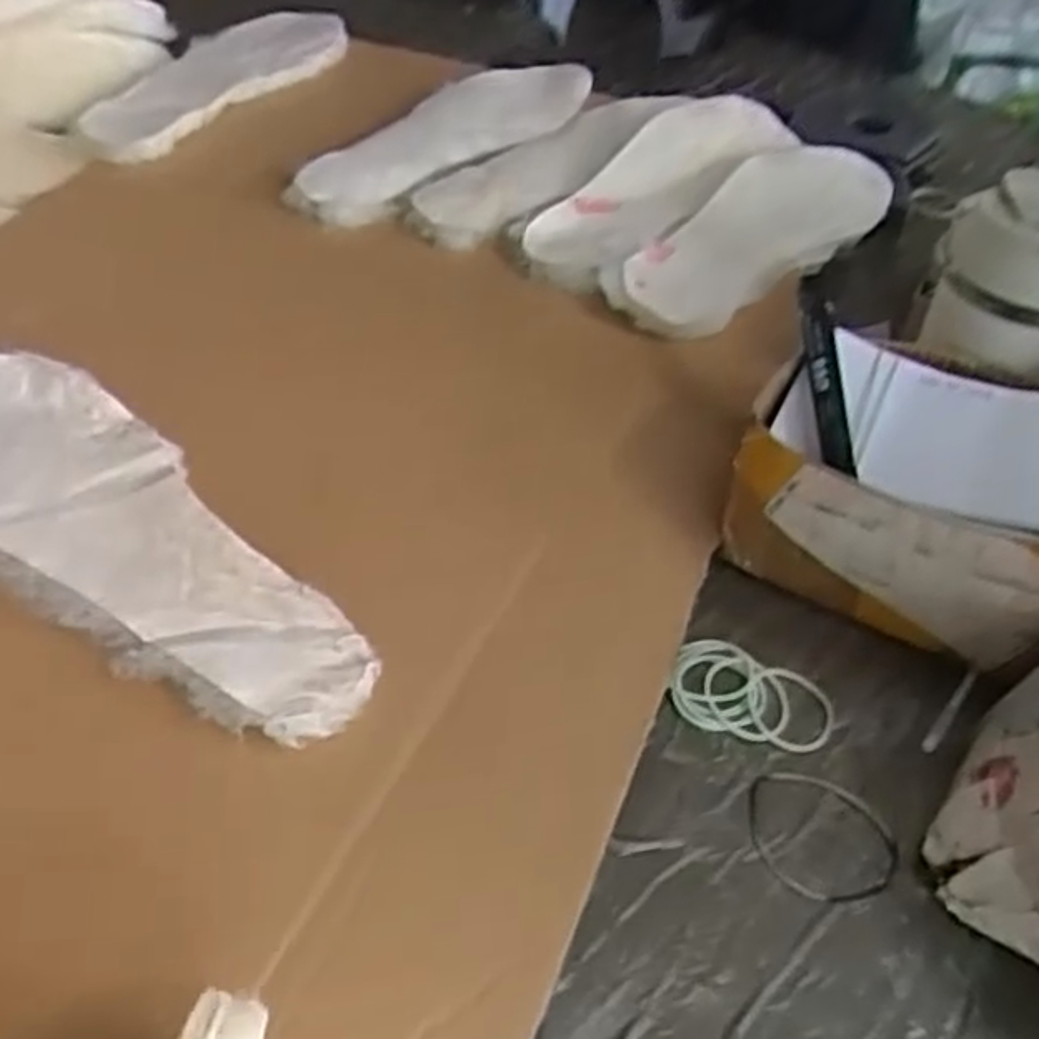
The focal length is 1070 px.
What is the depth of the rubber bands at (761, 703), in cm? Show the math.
Endpoints: (672, 674), (835, 723)
Actual size ≈ 7.9 cm
Apparent size = sqrt((835 - 672)^2 + (723 - 674)^2) = 170 px
Distance = focal length * actual size / apparent size = 1070 * 7.9 / 170 = 49.7 cm
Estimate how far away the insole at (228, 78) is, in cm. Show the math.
Endpoints: (89, 145), (335, 15)
Actual size ≈ 22.1 cm
Apparent size = sqrt((335 - 89)^2 + (145 - 15)^2) = 278 px
Distance = focal length * actual size / apparent size = 1070 * 22.1 / 278 = 85.1 cm
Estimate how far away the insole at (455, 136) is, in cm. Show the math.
Endpoints: (301, 210), (582, 66)
Actual size ≈ 23.5 cm
Apparent size = sqrt((582 - 301)^2 + (210 - 66)^2) = 316 px
Distance = focal length * actual size / apparent size = 1070 * 23.5 / 316 = 79.6 cm
